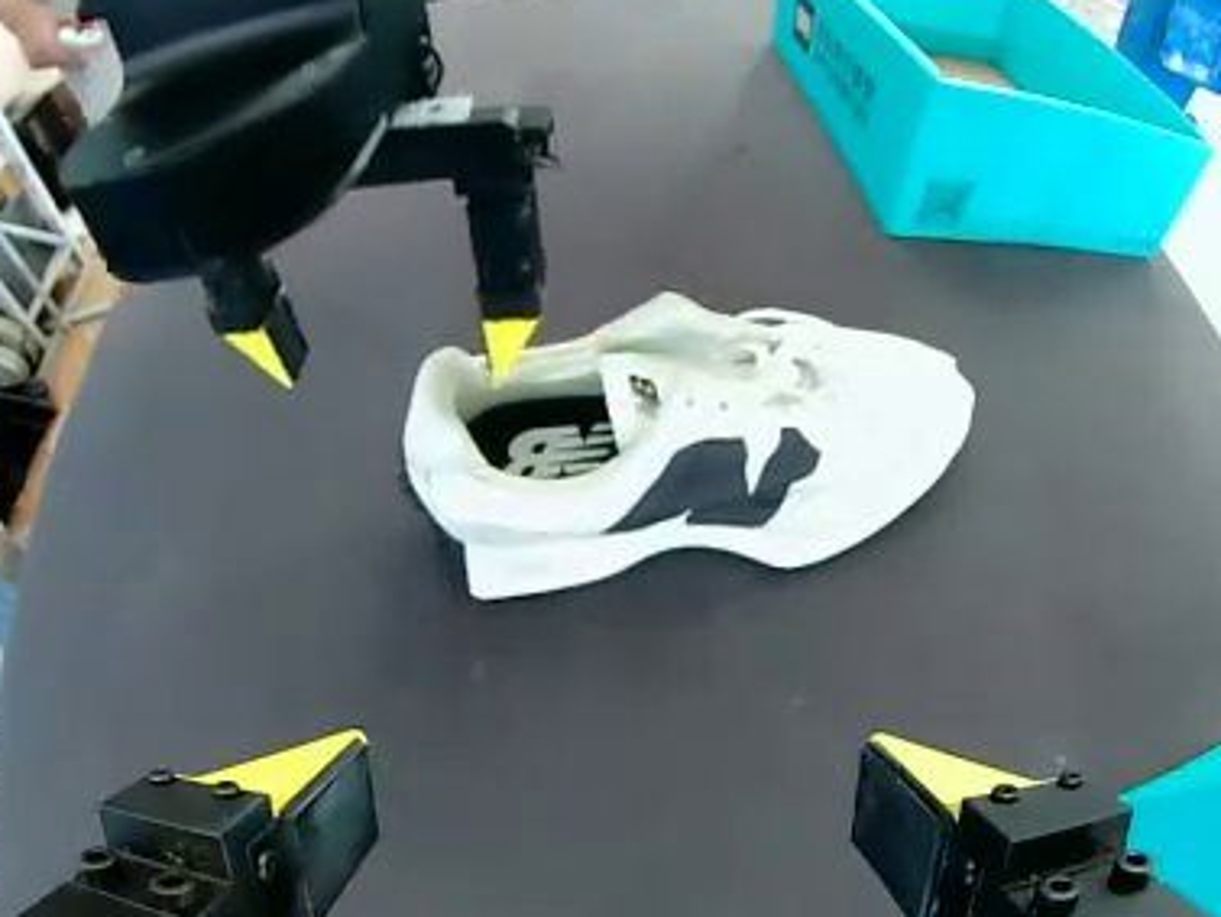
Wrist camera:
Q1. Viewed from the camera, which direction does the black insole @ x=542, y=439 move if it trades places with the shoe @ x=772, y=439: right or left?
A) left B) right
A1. B

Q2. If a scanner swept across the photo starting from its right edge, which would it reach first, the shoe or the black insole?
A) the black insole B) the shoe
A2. B

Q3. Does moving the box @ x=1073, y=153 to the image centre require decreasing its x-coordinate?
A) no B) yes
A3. B

